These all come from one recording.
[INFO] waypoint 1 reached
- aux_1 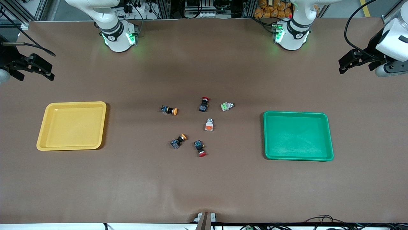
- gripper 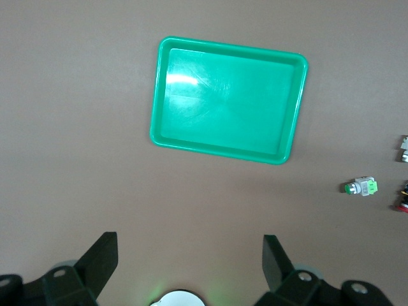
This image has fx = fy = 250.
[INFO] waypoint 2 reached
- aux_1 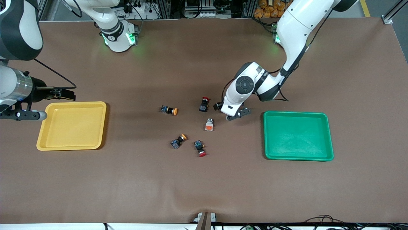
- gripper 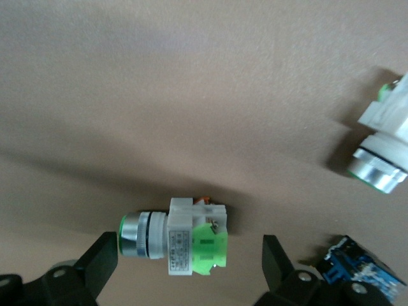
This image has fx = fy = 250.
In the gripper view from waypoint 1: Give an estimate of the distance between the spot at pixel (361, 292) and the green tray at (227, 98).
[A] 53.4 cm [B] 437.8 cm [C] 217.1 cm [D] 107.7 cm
A

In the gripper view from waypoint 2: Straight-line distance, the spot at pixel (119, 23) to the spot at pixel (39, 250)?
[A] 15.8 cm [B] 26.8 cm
A

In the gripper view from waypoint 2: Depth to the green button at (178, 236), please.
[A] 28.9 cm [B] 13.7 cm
B

